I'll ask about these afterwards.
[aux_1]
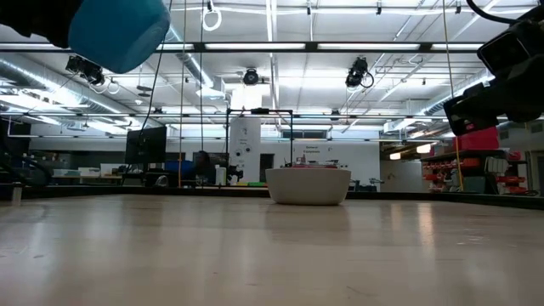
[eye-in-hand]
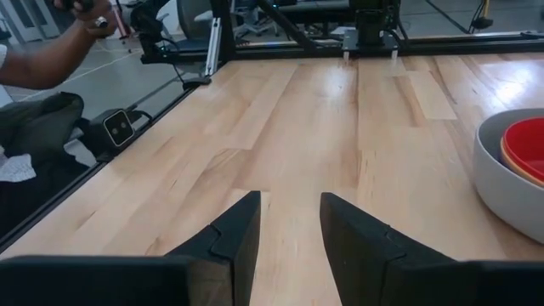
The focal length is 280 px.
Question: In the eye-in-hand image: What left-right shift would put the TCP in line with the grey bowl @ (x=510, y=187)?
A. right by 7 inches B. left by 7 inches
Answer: A.

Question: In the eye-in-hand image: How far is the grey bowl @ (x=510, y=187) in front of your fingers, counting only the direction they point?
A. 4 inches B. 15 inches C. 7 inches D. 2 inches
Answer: A.

